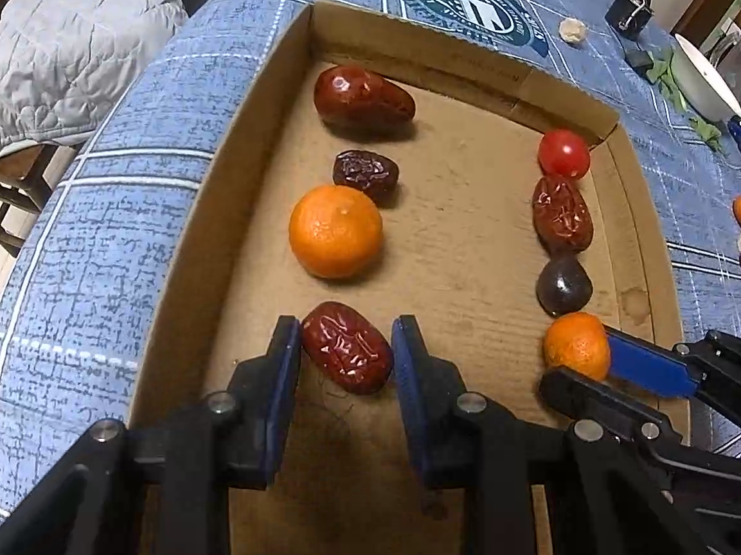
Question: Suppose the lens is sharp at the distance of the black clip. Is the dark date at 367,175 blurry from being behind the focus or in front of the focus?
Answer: In front of the focus.

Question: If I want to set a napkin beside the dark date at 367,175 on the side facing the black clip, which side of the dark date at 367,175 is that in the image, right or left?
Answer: Right.

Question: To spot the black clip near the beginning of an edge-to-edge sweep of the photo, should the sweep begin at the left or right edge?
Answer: Right.

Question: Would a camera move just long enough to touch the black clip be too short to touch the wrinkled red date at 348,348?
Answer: No.

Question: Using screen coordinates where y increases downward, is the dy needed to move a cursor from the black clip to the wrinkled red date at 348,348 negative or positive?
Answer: Positive.

